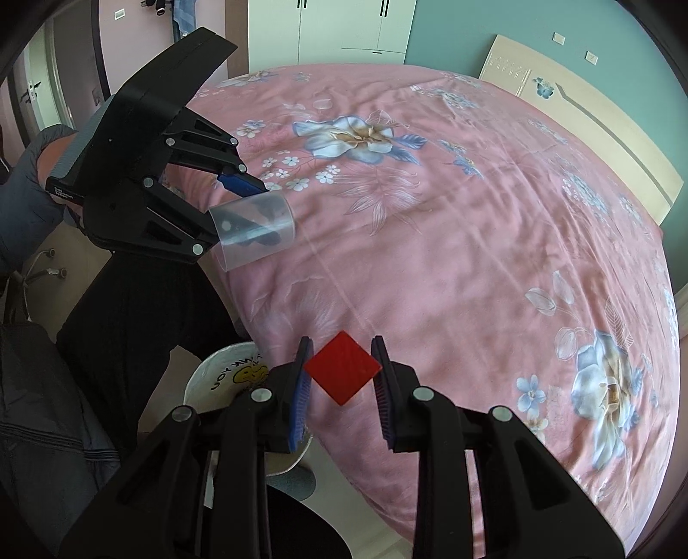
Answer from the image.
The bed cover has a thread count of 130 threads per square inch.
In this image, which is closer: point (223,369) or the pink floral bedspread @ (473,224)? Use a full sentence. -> Of point (223,369) and the pink floral bedspread @ (473,224), nearest the camera position is the pink floral bedspread @ (473,224).
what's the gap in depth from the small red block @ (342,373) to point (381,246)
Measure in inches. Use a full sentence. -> How much farther point (381,246) is than the small red block @ (342,373) from the camera: 7.6 in.
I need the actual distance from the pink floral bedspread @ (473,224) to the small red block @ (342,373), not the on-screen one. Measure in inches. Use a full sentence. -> Measured point to point, the pink floral bedspread @ (473,224) and the small red block @ (342,373) are 13.0 in apart.
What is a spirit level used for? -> A spirit level is used to check whether a surface is perfectly horizontal or vertical.
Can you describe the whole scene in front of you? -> I'm looking at a bedroom with a large bed under a flowery cover, and cabinets stand along the far wall. My gripper is holding a small block, while another black gripper at the left holds a cup. A person's arm reaches in at the left, and a round bin sits on the floor beside the bed.
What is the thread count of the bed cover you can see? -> 130 threads per square inch
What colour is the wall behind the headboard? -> The wall behind the headboard is a blue-green teal.
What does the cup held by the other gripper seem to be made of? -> It seems to be made of translucent plastic.
